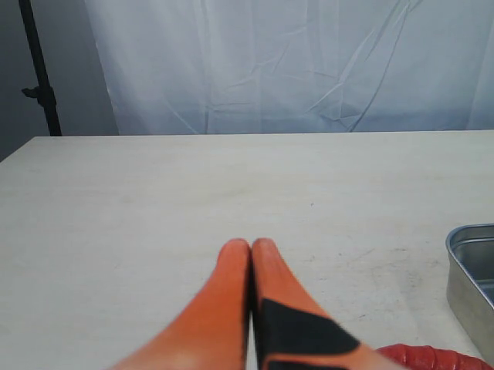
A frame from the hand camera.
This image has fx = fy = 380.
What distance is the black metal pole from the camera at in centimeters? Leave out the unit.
71.5

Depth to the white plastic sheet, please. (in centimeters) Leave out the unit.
70.4

